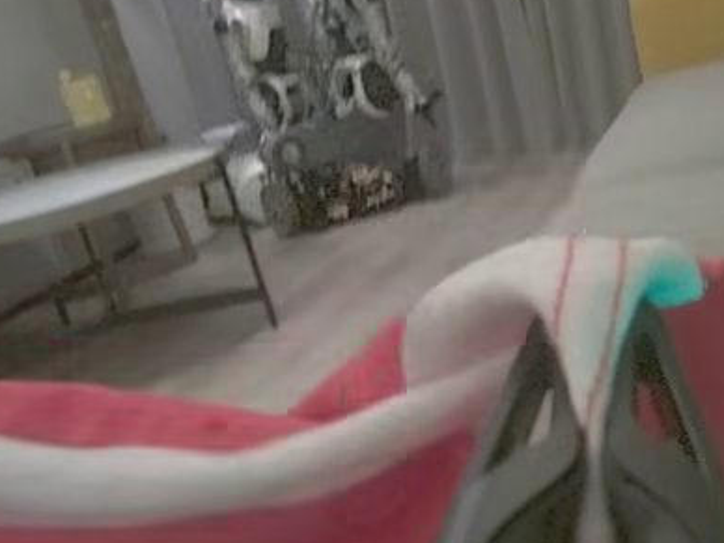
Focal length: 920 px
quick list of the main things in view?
Gripper fingers, white and red fabric, table, curtain, robot-like machine, yellow objects
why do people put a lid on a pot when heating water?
A lid traps heat and steam, so the water boils sooner and uses less energy.
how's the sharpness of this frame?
Blurry and soft
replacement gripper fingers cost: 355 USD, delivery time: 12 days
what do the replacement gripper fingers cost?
The replacement gripper fingers cost 355 USD.
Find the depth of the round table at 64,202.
~2.24 m
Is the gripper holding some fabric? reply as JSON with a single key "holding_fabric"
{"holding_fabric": true}
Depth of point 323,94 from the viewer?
~3.64 m
